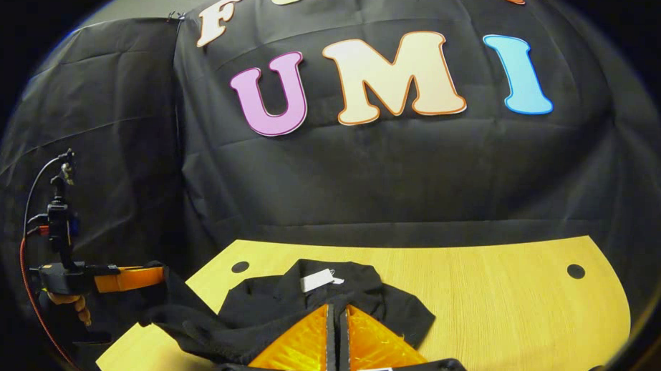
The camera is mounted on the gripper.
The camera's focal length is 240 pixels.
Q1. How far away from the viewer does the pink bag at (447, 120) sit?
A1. I'd need a view that shows the pink bag, and this one doesn't.

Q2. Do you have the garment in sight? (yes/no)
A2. yes

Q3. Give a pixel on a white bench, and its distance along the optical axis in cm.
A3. This photo doesn't show any white bench.

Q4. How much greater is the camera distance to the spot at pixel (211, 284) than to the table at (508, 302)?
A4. ~25.3 cm

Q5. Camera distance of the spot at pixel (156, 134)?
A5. ~74.2 cm

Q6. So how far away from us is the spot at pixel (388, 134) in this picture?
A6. ~63.5 cm

